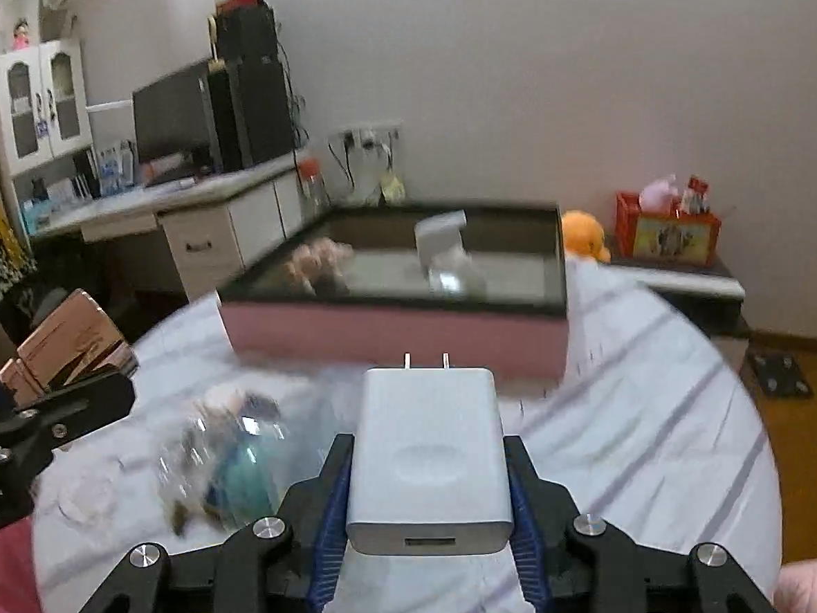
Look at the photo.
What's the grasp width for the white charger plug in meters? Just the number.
0.036
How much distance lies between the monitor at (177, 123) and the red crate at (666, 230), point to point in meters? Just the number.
1.802
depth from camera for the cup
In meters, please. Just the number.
0.116
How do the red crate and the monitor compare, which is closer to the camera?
red crate
